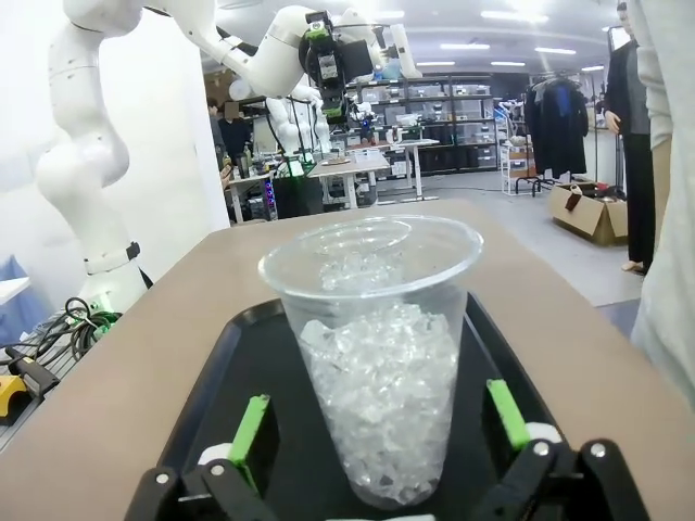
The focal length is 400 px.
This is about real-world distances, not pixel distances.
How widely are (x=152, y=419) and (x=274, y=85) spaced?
582 millimetres

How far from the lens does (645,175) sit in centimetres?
174.6

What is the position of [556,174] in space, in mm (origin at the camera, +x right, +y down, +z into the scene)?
(2397, -1095, 3825)

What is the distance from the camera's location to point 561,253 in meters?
2.695

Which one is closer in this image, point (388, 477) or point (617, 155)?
point (388, 477)

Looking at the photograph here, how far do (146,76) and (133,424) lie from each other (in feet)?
5.800

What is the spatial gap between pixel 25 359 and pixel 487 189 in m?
5.103

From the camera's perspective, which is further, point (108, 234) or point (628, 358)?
point (108, 234)

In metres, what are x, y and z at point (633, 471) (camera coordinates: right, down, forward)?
(0.176, 0.119, 0.167)

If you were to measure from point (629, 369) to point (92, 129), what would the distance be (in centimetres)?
88.3

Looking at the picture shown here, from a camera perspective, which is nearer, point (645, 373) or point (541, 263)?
point (645, 373)

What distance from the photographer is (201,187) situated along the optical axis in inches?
68.55

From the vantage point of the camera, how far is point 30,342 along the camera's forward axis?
2.340 ft

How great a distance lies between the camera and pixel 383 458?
17.1 centimetres

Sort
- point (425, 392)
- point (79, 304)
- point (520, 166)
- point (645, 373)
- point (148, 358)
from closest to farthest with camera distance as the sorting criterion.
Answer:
1. point (425, 392)
2. point (645, 373)
3. point (148, 358)
4. point (79, 304)
5. point (520, 166)

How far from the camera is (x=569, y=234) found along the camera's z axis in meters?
2.981

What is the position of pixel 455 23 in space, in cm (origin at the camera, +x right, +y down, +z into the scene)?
(171.0, -367.5, 483.7)

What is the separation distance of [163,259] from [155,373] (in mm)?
1625

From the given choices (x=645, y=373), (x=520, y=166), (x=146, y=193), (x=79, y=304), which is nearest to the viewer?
(x=645, y=373)

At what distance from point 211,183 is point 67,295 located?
3.856 feet

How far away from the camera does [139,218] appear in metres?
1.750

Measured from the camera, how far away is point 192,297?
55.0 centimetres

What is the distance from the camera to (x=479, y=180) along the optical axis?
526.8 cm
